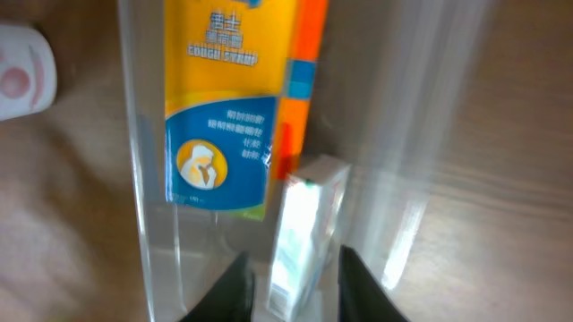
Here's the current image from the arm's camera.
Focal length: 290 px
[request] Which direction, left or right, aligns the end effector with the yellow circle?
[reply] Left.
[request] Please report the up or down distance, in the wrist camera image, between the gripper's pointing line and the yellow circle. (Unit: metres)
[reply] 0.016 metres up.
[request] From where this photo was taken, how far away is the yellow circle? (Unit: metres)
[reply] 0.149 metres.
